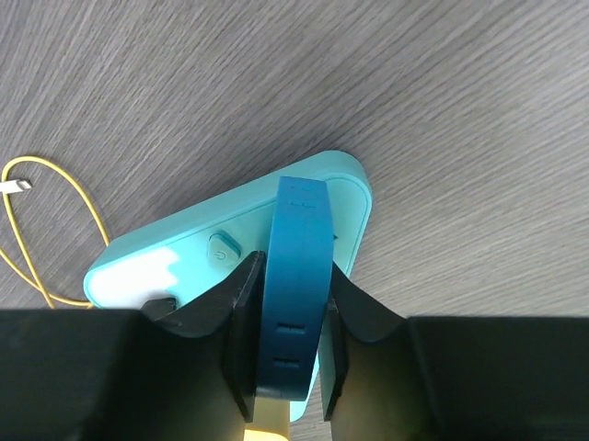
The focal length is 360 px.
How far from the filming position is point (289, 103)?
16.2cm

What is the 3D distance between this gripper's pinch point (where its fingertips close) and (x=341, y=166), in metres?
0.045

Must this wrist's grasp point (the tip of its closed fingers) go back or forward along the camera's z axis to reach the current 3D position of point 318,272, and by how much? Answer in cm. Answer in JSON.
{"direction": "back", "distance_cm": 5.4}

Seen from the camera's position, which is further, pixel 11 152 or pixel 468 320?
pixel 11 152

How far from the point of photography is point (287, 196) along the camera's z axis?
0.118 metres

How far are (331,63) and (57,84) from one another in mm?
159

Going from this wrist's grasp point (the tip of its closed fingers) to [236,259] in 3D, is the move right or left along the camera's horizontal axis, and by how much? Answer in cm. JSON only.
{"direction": "left", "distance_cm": 2.2}

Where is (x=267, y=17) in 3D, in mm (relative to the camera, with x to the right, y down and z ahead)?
(-12, -84, 149)

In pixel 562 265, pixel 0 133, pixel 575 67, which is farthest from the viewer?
pixel 0 133

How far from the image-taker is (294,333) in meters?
0.100

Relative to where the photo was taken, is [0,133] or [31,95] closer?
[31,95]

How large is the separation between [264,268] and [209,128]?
0.283 ft

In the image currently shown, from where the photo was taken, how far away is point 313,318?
0.098 meters

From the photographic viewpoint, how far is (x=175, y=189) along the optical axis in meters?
0.207

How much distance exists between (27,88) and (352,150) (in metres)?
0.196

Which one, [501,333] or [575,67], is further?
[575,67]

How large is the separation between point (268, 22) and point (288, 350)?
12.9 centimetres

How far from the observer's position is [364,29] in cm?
13.9

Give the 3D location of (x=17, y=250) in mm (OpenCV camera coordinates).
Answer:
(-226, 25, 290)

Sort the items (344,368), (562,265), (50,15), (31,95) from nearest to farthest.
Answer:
(344,368) < (562,265) < (50,15) < (31,95)

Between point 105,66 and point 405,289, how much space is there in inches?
7.63

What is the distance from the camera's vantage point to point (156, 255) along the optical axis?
5.89 inches

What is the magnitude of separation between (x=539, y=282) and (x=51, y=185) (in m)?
0.290

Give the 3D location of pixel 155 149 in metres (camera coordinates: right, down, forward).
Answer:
(-0.078, -0.039, 0.199)

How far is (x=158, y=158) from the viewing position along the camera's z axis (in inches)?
7.90

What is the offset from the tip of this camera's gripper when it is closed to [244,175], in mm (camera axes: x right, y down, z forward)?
(-24, -41, 37)

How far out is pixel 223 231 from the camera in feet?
0.476
